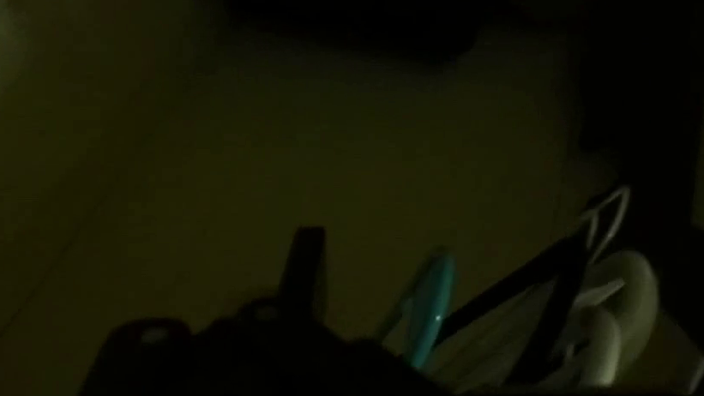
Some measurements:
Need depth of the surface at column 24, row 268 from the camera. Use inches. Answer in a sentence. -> The distance from the camera to the surface at column 24, row 268 is 35 in.
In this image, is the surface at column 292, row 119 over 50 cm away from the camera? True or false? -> True
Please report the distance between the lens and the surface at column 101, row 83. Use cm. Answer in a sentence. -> From the viewpoint of this photo, the surface at column 101, row 83 is 94 cm away.
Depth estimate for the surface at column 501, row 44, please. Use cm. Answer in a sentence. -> The surface at column 501, row 44 sits 108 cm from the camera.
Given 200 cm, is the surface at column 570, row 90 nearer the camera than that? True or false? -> True
